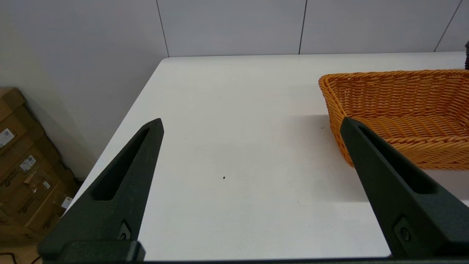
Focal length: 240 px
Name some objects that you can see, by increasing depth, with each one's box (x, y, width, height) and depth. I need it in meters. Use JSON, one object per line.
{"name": "orange wicker basket", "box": [319, 70, 150, 100], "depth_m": 0.450}
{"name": "brown cardboard box", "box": [0, 88, 25, 33], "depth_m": 0.786}
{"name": "brown cardboard box", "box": [0, 106, 38, 49], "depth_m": 0.817}
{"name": "brown cardboard box", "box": [0, 125, 44, 54], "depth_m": 0.829}
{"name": "brown cardboard box", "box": [0, 175, 60, 50], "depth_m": 0.871}
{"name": "brown cardboard box", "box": [0, 136, 60, 66], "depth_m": 0.938}
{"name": "brown cardboard box", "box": [26, 181, 48, 55], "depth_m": 0.977}

